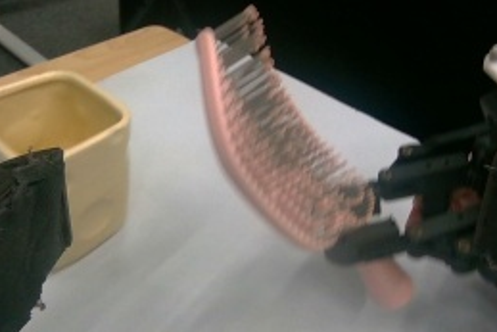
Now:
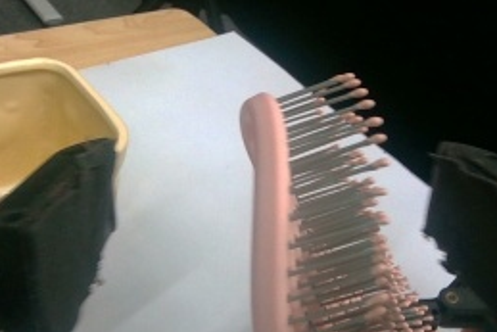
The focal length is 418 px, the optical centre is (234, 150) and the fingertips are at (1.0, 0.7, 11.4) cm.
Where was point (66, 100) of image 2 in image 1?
[75, 102]
